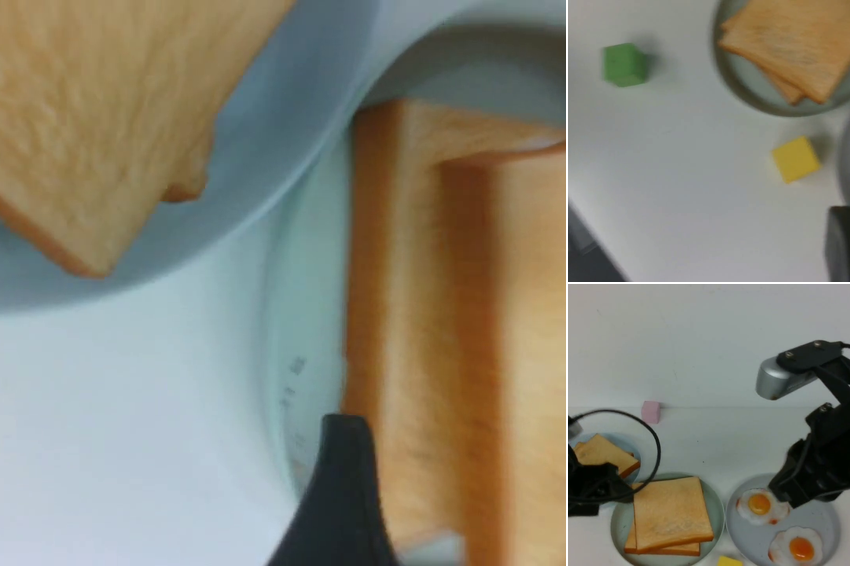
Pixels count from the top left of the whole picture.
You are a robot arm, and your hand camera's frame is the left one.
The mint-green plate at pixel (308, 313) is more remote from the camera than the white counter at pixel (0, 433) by 4 centimetres.
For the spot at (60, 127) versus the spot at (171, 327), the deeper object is the spot at (171, 327).
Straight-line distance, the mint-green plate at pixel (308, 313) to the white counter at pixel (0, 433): 8 centimetres.
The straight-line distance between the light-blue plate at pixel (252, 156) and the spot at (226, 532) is 10 centimetres.
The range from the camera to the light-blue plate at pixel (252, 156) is 16 centimetres.
